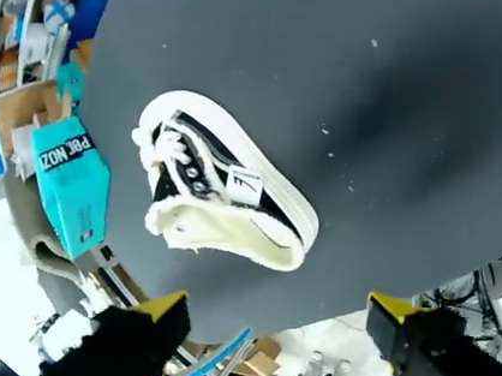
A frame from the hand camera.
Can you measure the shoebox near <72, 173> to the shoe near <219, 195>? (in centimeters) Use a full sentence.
A straight line from the shoebox near <72, 173> to the shoe near <219, 195> would be 43.0 cm long.
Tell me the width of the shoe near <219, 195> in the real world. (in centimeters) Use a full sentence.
Side to side, the width of the shoe near <219, 195> is about 14.1 cm.
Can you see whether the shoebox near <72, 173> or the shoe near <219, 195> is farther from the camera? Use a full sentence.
Of the shoebox near <72, 173> and the shoe near <219, 195>, the more distant from the viewpoint is the shoebox.
